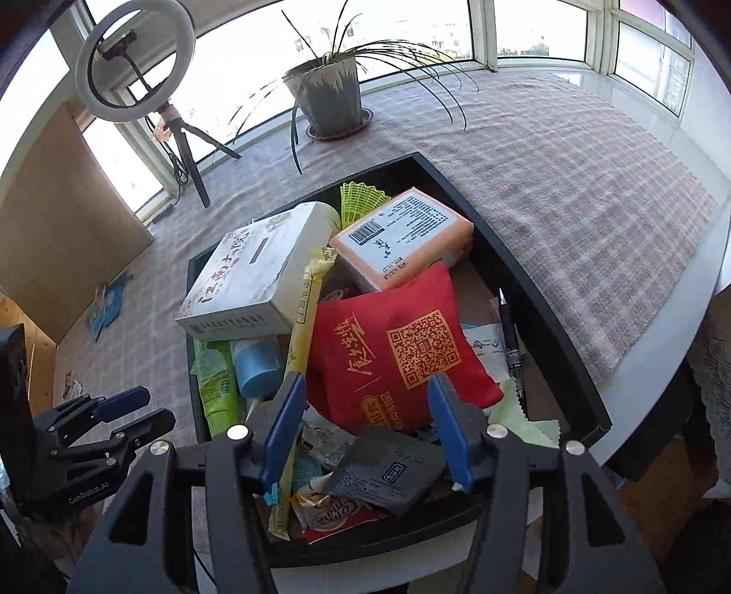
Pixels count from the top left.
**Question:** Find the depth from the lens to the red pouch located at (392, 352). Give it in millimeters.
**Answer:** 157

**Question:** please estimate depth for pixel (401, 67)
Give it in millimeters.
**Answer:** 533

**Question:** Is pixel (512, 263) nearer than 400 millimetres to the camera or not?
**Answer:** yes

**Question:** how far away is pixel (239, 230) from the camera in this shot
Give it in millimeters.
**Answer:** 266

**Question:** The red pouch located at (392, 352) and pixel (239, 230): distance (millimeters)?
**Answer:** 211

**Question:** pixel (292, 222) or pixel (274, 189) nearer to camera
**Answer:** pixel (292, 222)

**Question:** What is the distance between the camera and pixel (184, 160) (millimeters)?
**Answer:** 388

